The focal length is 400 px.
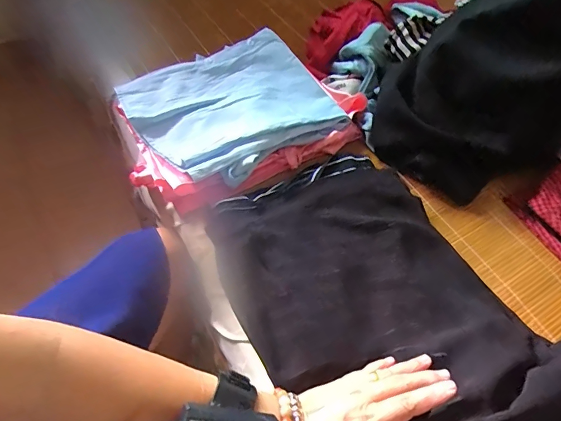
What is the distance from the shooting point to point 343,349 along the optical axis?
39.8 centimetres

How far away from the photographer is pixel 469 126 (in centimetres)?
51.2

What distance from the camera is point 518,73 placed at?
1.579ft

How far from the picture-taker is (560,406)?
12.96 inches

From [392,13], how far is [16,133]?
3.225 ft

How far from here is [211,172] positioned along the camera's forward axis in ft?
1.641

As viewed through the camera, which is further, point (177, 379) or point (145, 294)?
point (145, 294)

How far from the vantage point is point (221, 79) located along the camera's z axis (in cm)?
62.0

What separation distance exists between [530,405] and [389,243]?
19.5 cm

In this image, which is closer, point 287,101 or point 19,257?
point 287,101

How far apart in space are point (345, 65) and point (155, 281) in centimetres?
43.8

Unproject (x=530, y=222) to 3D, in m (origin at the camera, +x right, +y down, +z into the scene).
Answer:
(0.323, 0.015, 0.507)

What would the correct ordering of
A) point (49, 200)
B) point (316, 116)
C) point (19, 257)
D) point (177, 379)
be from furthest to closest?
point (19, 257)
point (49, 200)
point (316, 116)
point (177, 379)

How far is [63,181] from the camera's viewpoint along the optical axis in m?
1.235

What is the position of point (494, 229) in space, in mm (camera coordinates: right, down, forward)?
(275, 25, 505)

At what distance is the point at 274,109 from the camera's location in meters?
0.571

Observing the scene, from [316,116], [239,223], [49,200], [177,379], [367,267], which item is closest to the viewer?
[177,379]

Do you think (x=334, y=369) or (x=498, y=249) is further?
(x=498, y=249)

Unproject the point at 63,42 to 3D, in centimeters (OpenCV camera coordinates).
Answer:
(-37.9, -29.4, 71.4)

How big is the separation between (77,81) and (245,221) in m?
0.606

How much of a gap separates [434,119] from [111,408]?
475 millimetres

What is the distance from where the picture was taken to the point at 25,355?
0.250 metres

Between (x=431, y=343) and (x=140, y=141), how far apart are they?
0.455 meters
